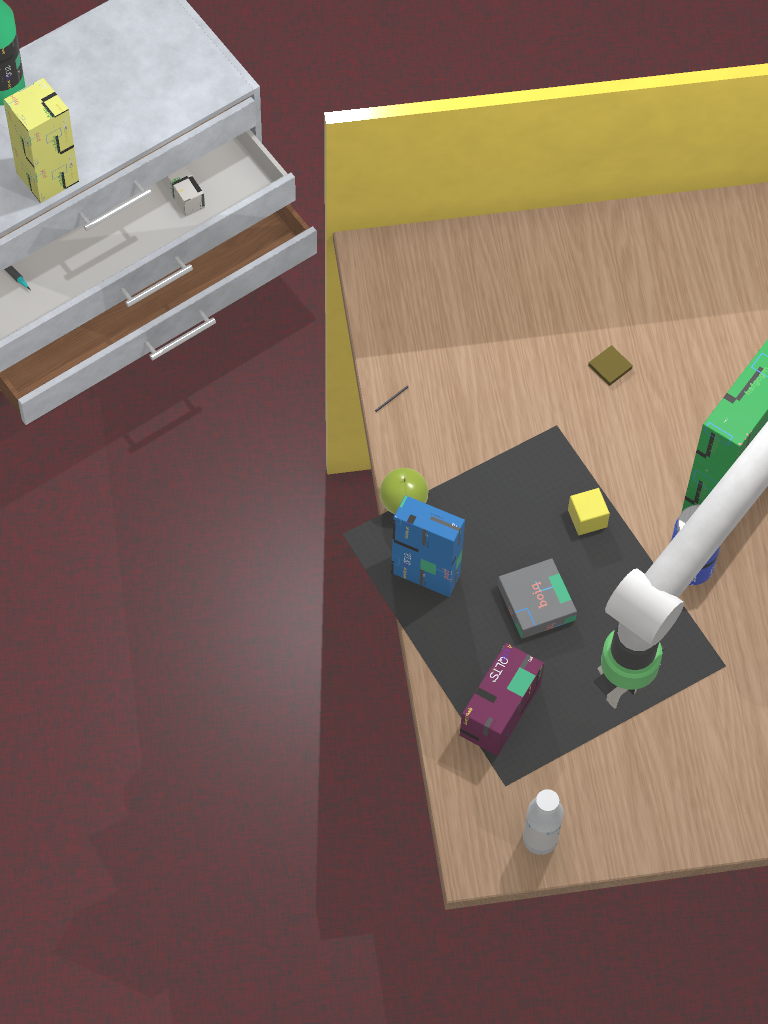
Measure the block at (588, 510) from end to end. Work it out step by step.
Physical size ≈ 5.7 cm
Edge pixels: (582, 492), (595, 530)
Size in the image = √((595 - 582)² + (530 - 492)²) = 40 px
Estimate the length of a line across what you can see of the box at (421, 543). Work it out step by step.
Physical size ≈ 9.9 cm
Edge pixels: (393, 532), (460, 559)
Size in the image = √((460 - 393)² + (559 - 532)²) = 72 px
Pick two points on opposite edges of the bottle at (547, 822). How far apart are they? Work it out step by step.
Physical size ≈ 4.4 cm
Edge pixels: (526, 818), (560, 825)
Size in the image = √((560 - 526)² + (825 - 818)²) = 35 px
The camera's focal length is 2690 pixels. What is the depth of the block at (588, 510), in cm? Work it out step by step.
Depth = focal length × physical size / size in the image = 2690 × 5.7 / 40 = 383.3 cm
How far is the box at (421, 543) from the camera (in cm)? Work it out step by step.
Depth = focal length × physical size / size in the image = 2690 × 9.9 / 72 = 369.9 cm
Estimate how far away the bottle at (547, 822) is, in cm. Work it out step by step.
Depth = focal length × physical size / size in the image = 2690 × 4.4 / 35 = 338.2 cm
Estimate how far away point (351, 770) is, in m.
4.468
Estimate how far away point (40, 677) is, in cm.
453.8
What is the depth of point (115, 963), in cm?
430.5
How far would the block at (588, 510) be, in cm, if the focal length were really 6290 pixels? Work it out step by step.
Depth = focal length × physical size / size in the image = 6290 × 5.7 / 40 = 896.3 cm
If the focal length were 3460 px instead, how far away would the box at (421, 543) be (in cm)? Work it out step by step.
Depth = focal length × physical size / size in the image = 3460 × 9.9 / 72 = 475.8 cm
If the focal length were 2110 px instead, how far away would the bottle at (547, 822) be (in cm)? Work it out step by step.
Depth = focal length × physical size / size in the image = 2110 × 4.4 / 35 = 265.3 cm
